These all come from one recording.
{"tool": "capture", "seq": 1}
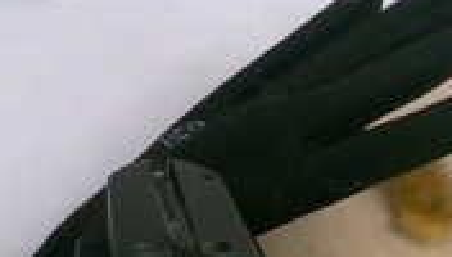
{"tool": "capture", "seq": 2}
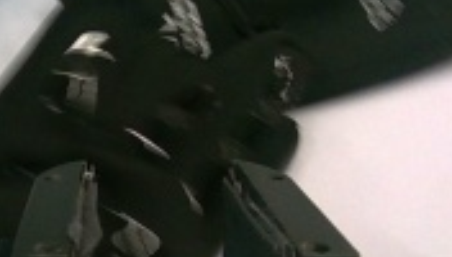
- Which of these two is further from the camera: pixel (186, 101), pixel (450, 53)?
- Pixel (450, 53).
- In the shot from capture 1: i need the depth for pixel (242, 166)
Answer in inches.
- 5.8 inches.
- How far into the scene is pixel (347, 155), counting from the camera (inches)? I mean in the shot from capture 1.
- 5.6 inches.
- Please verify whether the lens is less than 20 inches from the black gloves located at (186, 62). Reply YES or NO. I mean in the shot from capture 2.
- YES.
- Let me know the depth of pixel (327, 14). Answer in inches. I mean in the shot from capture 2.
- 9.6 inches.
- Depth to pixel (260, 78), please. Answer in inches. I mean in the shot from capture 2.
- 8.6 inches.
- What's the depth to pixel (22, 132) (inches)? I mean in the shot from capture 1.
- 8.3 inches.
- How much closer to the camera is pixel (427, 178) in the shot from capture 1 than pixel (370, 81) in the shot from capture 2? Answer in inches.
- 1.4 inches.
